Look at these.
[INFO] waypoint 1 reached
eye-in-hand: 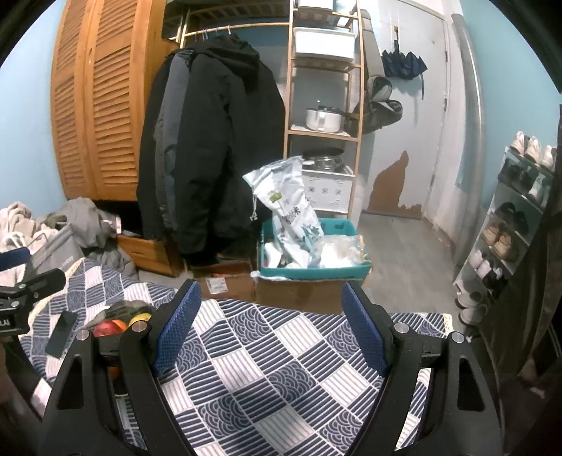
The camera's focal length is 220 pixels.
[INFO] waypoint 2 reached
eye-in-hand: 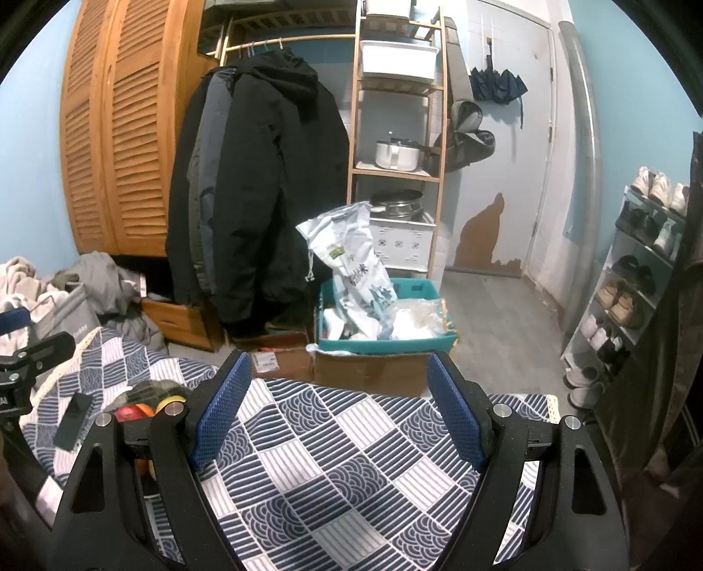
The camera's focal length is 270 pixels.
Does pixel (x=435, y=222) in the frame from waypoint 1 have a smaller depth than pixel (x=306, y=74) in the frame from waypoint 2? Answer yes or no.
no
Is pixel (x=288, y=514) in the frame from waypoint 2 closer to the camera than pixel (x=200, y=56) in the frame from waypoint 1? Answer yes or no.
yes
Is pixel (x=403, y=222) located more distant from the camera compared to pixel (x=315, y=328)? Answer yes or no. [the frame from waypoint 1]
yes
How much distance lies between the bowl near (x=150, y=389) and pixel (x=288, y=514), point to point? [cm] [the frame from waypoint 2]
36
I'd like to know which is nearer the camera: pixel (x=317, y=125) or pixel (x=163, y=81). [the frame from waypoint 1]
pixel (x=163, y=81)
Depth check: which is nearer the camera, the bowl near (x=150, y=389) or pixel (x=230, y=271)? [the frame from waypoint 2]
bowl near (x=150, y=389)
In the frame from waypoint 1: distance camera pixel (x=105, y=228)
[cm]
79
